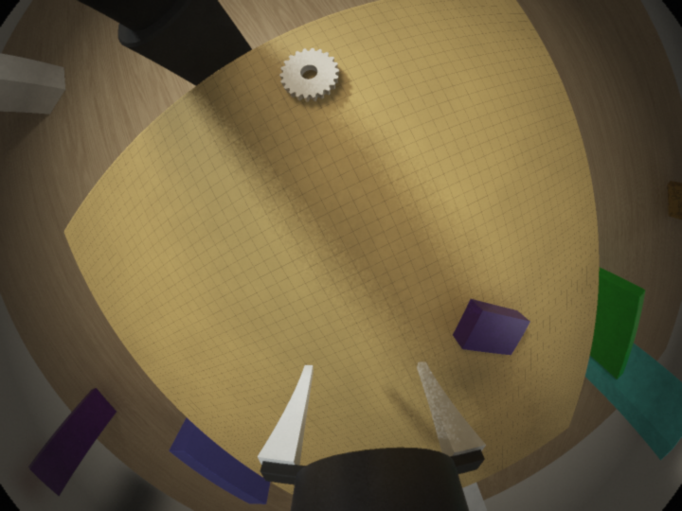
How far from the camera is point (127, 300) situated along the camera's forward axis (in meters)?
0.189

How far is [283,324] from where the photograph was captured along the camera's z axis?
195mm

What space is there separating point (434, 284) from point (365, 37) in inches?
7.59

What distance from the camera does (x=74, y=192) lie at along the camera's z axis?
86.0 centimetres

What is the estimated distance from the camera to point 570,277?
190 mm

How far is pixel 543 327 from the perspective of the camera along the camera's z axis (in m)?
0.206

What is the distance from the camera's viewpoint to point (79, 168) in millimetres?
825

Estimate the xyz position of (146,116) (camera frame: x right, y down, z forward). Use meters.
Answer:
(-0.877, -0.625, 0.793)

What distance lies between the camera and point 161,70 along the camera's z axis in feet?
2.401

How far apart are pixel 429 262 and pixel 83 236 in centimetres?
33.5

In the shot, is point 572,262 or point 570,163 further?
point 572,262

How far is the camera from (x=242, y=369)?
209 mm

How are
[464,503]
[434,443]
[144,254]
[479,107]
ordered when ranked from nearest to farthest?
[464,503]
[479,107]
[144,254]
[434,443]

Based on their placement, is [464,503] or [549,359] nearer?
[464,503]

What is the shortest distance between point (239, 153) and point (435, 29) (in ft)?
0.577

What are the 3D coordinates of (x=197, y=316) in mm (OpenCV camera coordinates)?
(-124, 53, 193)

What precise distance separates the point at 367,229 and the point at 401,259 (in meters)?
0.034
